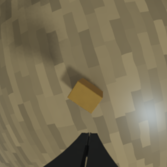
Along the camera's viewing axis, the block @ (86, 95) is 196 mm out.
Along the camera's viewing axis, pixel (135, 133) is 242 mm out.
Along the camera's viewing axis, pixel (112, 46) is 225 mm out.
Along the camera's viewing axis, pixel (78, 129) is 264 mm out.
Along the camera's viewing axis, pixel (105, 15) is 217 mm out.
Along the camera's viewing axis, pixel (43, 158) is 301 mm out.
